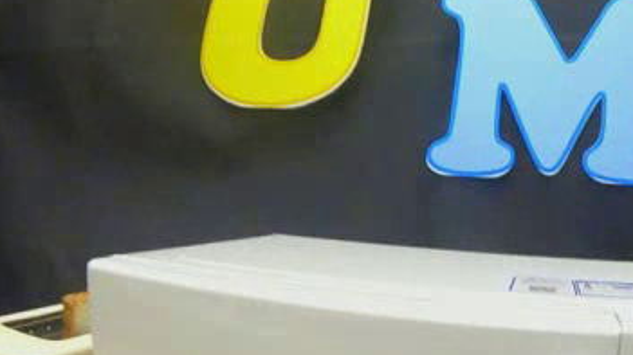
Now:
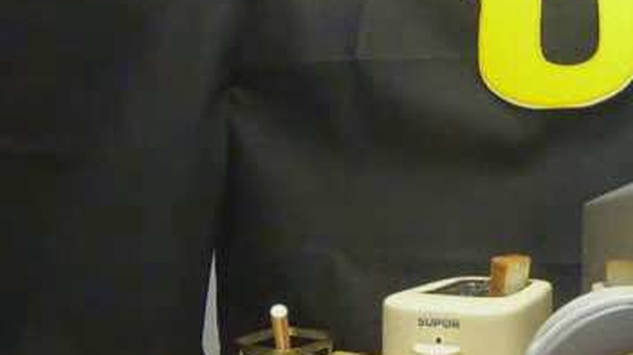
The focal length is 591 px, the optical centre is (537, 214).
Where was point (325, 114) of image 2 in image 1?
[59, 105]
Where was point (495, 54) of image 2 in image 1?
[215, 45]
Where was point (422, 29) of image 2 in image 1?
[161, 15]
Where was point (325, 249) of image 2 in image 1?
[46, 244]
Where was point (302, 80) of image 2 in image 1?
[46, 67]
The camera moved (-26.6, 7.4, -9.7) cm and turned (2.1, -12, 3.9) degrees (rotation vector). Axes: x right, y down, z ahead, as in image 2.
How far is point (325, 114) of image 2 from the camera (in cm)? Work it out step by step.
In image 1: (59, 105)
Lens distortion: too large to triangulate
Estimated depth ≈ 99.5 cm
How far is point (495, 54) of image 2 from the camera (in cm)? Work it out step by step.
In image 1: (215, 45)
Lens distortion: too large to triangulate
Estimated depth ≈ 97.0 cm
